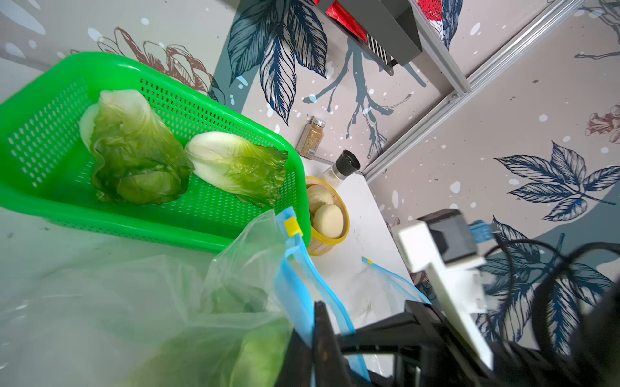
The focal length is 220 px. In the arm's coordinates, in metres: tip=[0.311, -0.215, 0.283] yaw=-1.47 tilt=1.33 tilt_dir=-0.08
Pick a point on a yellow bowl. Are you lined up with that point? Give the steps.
Yellow bowl: pixel (321, 243)
Where the gripper would land if it went straight down: (166, 385)
Gap right in the picture ~ 0.195 m
Gap up in the picture ~ 0.221 m
Picture right, in the arm's axes = (cos(yaw), sin(yaw)) = (cos(-1.47), sin(-1.47)) = (0.101, -0.995)
Picture up, in the arm's axes = (-sin(yaw), cos(yaw)) = (0.995, 0.101)
Move = gap right * picture right + gap up * picture up = 0.195 * (0.101, -0.995) + 0.221 * (0.995, 0.101) = (0.240, -0.172) m
Goal = tip + move = (0.311, -0.215) + (0.240, -0.172) = (0.551, -0.387) m
Distance to move = sqrt(0.240**2 + (-0.172)**2) = 0.295 m
Lined up (within 0.02 m)? 0.295 >= 0.02, so no
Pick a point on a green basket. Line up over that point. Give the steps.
Green basket: pixel (72, 81)
Where the gripper would land if it went straight down: (166, 385)
Gap right in the picture ~ -0.243 m
Gap up in the picture ~ 0.253 m
Picture right, in the arm's axes = (cos(yaw), sin(yaw)) = (cos(-1.47), sin(-1.47)) = (0.101, -0.995)
Picture up, in the arm's axes = (-sin(yaw), cos(yaw)) = (0.995, 0.101)
Move = gap right * picture right + gap up * picture up = -0.243 * (0.101, -0.995) + 0.253 * (0.995, 0.101) = (0.227, 0.267) m
Goal = tip + move = (0.311, -0.215) + (0.227, 0.267) = (0.538, 0.052) m
Distance to move = sqrt(0.227**2 + 0.267**2) = 0.350 m
Lined up already (within 0.02 m)? 0.350 >= 0.02, so no
